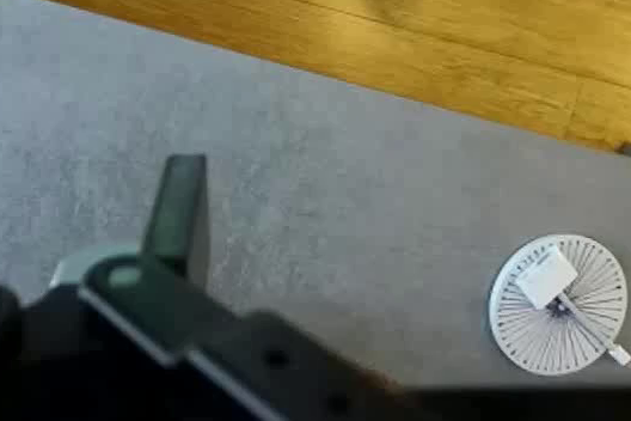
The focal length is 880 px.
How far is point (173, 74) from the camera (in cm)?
55.4
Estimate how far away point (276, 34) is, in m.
1.38
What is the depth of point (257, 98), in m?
0.57
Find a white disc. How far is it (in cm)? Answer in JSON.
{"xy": [543, 339], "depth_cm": 62.5}
